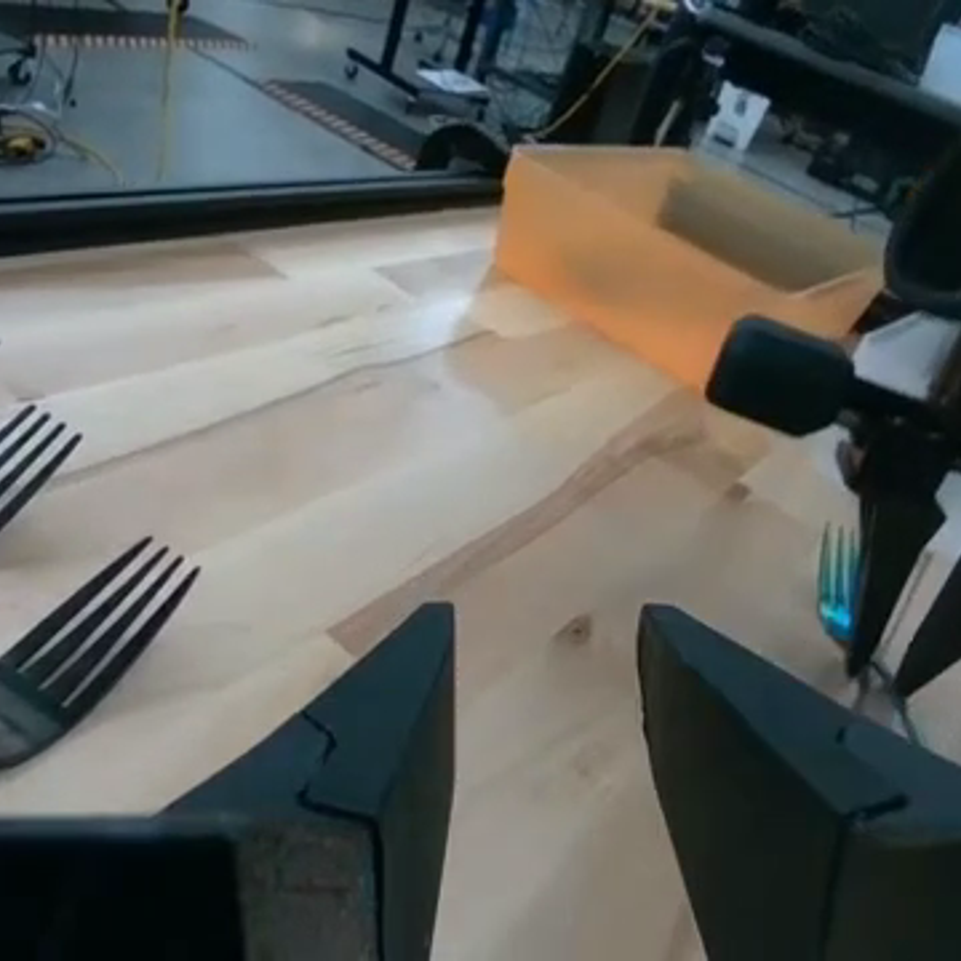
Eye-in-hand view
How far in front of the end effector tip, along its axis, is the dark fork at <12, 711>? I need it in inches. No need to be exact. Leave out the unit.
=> 3
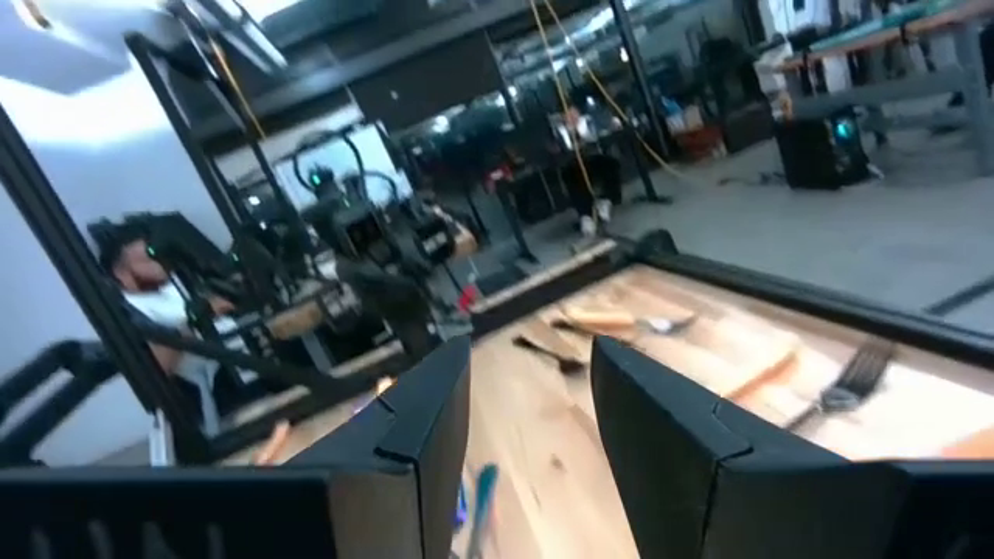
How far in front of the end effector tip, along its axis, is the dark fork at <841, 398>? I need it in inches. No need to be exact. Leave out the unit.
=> 7
